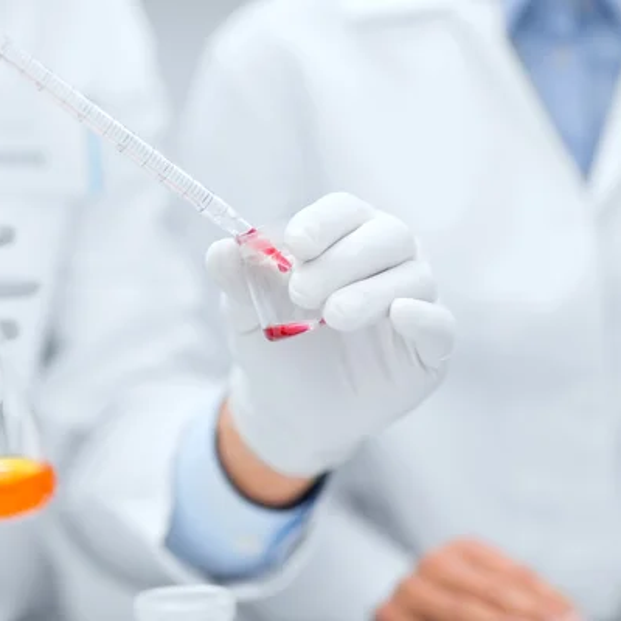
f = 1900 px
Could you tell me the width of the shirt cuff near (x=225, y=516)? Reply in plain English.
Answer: 7.8cm or so.
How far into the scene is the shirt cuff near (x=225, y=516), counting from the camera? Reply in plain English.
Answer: It's about 99.6cm away.
